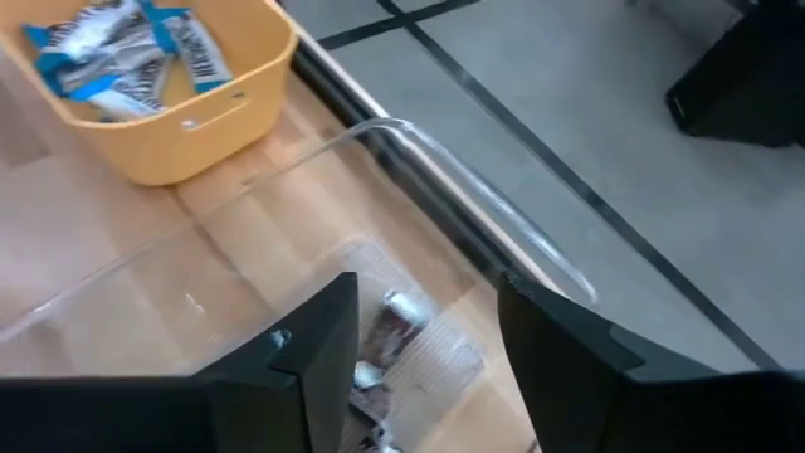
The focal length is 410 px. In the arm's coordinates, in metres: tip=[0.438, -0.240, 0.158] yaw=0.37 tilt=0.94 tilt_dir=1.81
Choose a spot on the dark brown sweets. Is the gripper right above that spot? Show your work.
Dark brown sweets: at (384, 346)
Spot straight below the gripper: (375, 393)
Offset right in the picture: about 0.006 m
Offset up in the picture: about 0.029 m
Picture right, in the arm's axes = (cos(yaw), sin(yaw)) = (cos(0.37), sin(0.37)) = (0.932, 0.362)
Picture up, in the arm's axes = (-sin(yaw), cos(yaw)) = (-0.362, 0.932)
Move = offset right * picture right + offset up * picture up = 0.006 * (0.932, 0.362) + 0.029 * (-0.362, 0.932) = (-0.005, 0.029) m
New position = tip + move = (0.438, -0.240) + (-0.005, 0.029) = (0.433, -0.211) m
Distance to move = sqrt((-0.005)^2 + 0.029^2) = 0.029 m
Lined up (within 0.02 m)? 0.029 >= 0.02, so no
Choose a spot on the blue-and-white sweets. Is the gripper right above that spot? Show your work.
Blue-and-white sweets: at (120, 57)
Spot straight below the gripper: (375, 393)
Offset right in the picture: about -0.198 m
Offset up in the picture: about 0.215 m
Picture right, in the arm's axes = (cos(yaw), sin(yaw)) = (cos(0.37), sin(0.37)) = (0.932, 0.362)
Picture up, in the arm's axes = (-sin(yaw), cos(yaw)) = (-0.362, 0.932)
Move = offset right * picture right + offset up * picture up = -0.198 * (0.932, 0.362) + 0.215 * (-0.362, 0.932) = (-0.262, 0.129) m
New position = tip + move = (0.438, -0.240) + (-0.262, 0.129) = (0.176, -0.111) m
Distance to move = sqrt((-0.262)^2 + 0.129^2) = 0.292 m
Lined up (within 0.02 m)? 0.292 >= 0.02, so no
